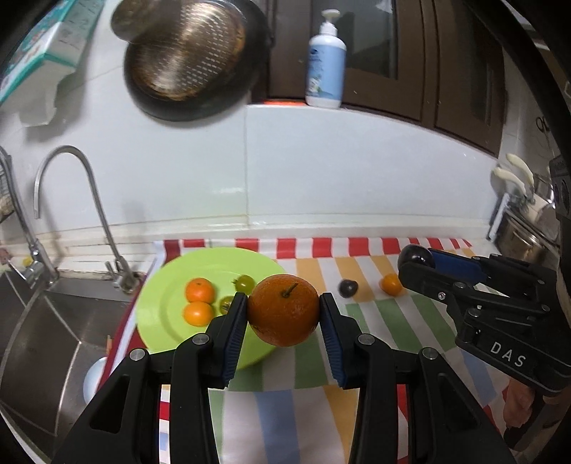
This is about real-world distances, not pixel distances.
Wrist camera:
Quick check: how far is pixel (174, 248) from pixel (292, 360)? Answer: ~27.8 centimeters
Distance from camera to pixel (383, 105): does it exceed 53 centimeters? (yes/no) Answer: no
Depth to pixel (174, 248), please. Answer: ~36.2 centimeters
